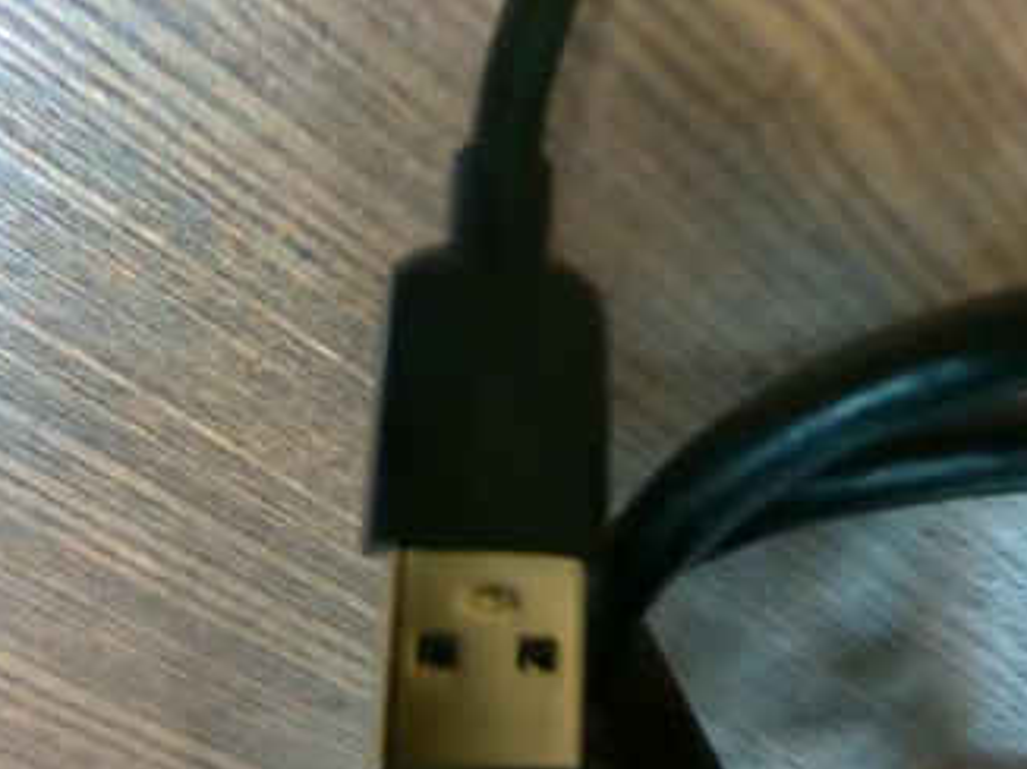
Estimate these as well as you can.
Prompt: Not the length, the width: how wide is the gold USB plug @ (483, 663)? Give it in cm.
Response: About 1.4 cm.

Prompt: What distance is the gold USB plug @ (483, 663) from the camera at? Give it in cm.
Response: About 6.9 cm.

